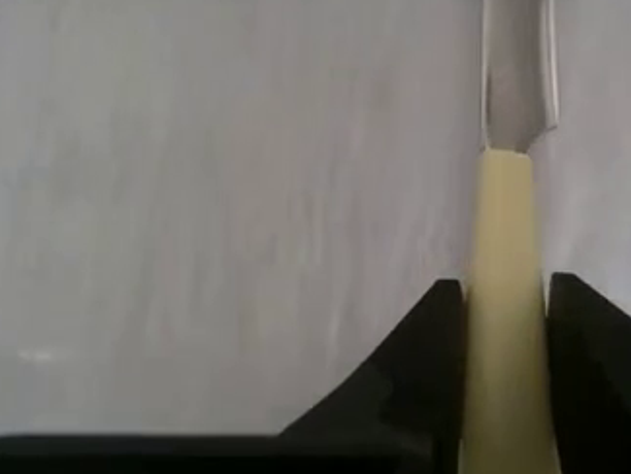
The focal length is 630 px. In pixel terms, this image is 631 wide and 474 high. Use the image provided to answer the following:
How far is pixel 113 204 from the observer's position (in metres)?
0.18

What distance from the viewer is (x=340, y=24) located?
0.17 m

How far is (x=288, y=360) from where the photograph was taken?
149 millimetres

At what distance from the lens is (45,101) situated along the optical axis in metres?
0.20

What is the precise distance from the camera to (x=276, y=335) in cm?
15.2

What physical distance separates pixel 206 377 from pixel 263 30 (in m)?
0.10

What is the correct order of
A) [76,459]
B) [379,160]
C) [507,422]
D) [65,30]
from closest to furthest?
[76,459] → [507,422] → [379,160] → [65,30]

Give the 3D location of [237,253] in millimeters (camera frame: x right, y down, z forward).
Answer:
(-18, 4, 162)

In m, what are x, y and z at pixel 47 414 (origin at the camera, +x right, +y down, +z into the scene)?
(-0.062, 0.042, 0.164)

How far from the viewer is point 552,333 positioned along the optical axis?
9.0 cm

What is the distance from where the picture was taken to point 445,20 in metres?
0.17

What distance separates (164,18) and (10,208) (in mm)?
69

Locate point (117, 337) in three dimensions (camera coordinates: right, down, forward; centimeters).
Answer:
(-4.7, 2.4, 16.5)

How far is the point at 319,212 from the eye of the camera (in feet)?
0.52

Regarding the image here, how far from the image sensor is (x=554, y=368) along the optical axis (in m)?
0.09

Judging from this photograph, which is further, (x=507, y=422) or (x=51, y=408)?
(x=51, y=408)

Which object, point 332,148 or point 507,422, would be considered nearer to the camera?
point 507,422

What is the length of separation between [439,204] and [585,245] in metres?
0.04

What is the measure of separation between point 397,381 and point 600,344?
0.03 metres

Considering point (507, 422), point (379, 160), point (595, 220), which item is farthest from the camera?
point (379, 160)

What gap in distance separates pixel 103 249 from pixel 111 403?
1.54 inches

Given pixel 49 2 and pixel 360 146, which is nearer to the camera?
pixel 360 146

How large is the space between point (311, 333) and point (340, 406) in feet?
0.28
